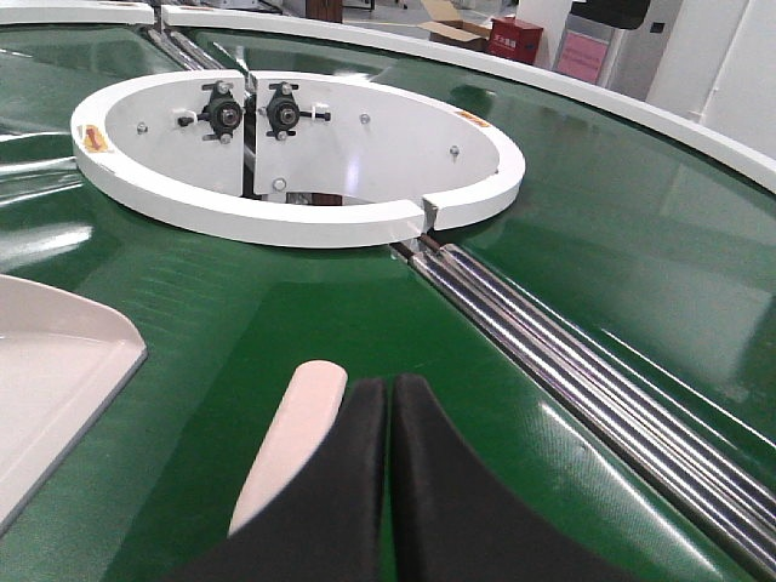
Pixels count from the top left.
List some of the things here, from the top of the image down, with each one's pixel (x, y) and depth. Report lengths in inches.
- black plastic part: [283, 113], 43.1 in
- black plastic part: [226, 114], 40.4 in
- white plastic panel: [380, 143], 45.2 in
- white plastic panel: [64, 355], 18.1 in
- white plastic panel: [308, 409], 15.0 in
- silver metal rod: [730, 503], 17.5 in

